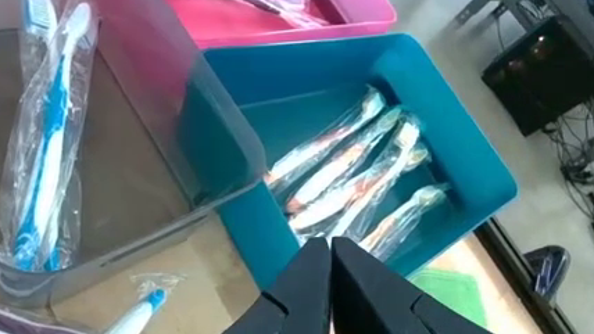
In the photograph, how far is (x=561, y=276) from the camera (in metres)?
0.423

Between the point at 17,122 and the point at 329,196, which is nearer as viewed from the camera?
the point at 17,122

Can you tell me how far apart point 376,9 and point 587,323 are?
212.8 cm

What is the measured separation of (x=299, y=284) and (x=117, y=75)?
11.22 inches

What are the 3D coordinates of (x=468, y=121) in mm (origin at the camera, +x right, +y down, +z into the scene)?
(158, -42, 417)

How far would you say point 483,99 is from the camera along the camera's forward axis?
8.328ft

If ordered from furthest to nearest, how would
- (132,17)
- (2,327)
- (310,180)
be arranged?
(310,180)
(132,17)
(2,327)

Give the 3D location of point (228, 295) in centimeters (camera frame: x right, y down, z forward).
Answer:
(-4.3, 8.1, 28.0)

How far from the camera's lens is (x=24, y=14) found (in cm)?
27.3

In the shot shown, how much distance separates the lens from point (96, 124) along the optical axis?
294 millimetres

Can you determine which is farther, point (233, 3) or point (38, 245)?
point (233, 3)

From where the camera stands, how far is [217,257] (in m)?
0.290

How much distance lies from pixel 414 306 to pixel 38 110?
242mm

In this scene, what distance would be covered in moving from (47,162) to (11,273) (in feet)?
0.245

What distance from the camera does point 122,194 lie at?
10.95 inches

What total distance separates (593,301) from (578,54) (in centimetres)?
122.8

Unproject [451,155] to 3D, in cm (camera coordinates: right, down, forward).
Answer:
(14.9, -1.0, 43.6)

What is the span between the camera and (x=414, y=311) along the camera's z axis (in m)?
0.068

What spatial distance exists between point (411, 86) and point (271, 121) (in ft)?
0.510

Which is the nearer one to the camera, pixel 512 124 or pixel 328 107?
pixel 328 107

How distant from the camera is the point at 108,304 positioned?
24.2 centimetres

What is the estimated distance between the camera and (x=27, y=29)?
27.1 cm

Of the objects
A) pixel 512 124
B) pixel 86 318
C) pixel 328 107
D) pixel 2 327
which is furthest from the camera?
pixel 512 124
